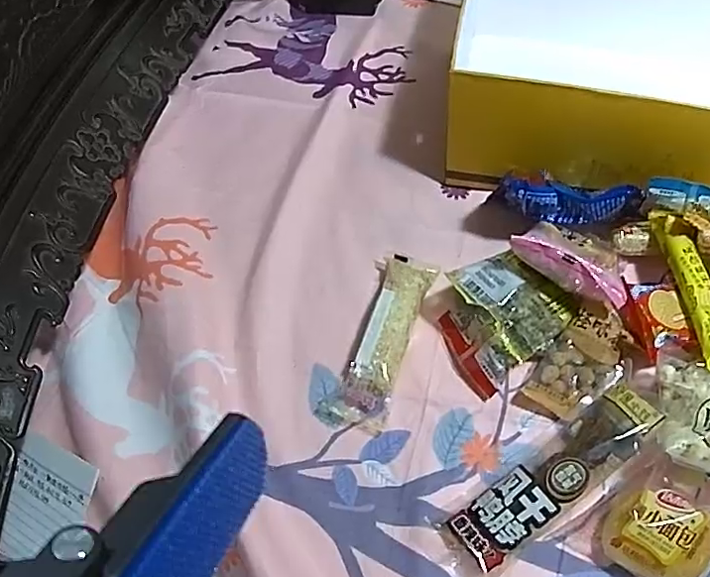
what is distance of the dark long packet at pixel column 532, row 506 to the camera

About 0.332 m

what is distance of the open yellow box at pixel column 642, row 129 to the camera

About 0.398 m

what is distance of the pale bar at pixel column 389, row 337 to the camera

About 0.413 m

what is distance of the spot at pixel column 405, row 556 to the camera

About 0.354 m

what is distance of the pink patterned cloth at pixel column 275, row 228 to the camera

About 0.495 m

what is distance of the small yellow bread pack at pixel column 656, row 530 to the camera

About 0.302 m

